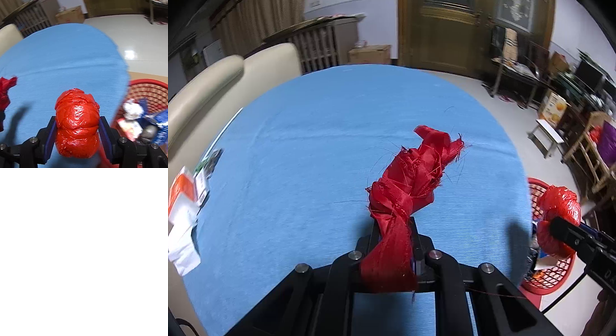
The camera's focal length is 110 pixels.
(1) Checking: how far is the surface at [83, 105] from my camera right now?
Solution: The depth of the surface at [83, 105] is 112 millimetres.
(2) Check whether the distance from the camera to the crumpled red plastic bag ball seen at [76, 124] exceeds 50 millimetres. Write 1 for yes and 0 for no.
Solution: 1
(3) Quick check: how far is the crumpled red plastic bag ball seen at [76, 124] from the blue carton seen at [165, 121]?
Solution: The 3D distance between the crumpled red plastic bag ball seen at [76, 124] and the blue carton seen at [165, 121] comes to 242 millimetres.
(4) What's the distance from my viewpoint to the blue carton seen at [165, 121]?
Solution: Seen from the camera, the blue carton seen at [165, 121] lies at a depth of 208 millimetres.
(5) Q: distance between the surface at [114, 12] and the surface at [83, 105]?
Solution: The actual distance between the surface at [114, 12] and the surface at [83, 105] is close to 2614 millimetres.
